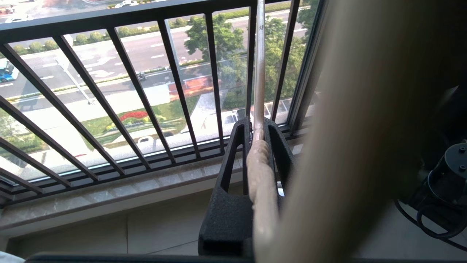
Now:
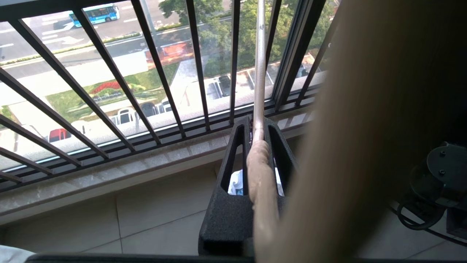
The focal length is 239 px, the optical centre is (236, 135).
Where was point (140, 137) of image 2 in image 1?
[156, 156]
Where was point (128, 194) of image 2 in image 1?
[140, 214]
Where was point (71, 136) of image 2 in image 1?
[94, 150]
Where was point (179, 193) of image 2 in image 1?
[190, 216]
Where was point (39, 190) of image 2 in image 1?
[56, 202]
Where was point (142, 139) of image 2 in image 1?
[158, 157]
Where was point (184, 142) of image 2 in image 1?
[198, 162]
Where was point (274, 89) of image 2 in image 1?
[289, 114]
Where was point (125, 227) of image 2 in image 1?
[133, 248]
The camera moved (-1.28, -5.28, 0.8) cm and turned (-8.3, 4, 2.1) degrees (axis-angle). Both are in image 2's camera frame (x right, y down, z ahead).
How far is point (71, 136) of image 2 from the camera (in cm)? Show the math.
Match in image 1: (94, 150)
Lens distortion: small
With the camera's turn undone = (94, 150) rotated by (8.3, -4, -2.1) degrees = (70, 121)
Shift in y = 121 - 136 = -15 px
Pixels from centre = 121 - 135 = -14 px
Depth = (focal length × move down - pixels from centre × move ahead) / shift = (239 × (-5.28) - (-14) × 0.8) / (-15) = (-1261.92 - (-11.2)) / (-15) = -1250.72 / (-15) = 83.4 cm
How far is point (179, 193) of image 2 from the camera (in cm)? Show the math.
Match in image 1: (190, 216)
Lens distortion: small
With the camera's turn undone = (190, 216) rotated by (8.3, -4, -2.1) degrees = (177, 182)
Shift in y = 182 - 193 = -11 px
Pixels from centre = 182 - 135 = 47 px
Depth = (focal length × move down - pixels from centre × move ahead) / shift = (239 × (-5.28) - 47 × 0.8) / (-11) = (-1261.92 - 37.6) / (-11) = -1299.52 / (-11) = 118.1 cm
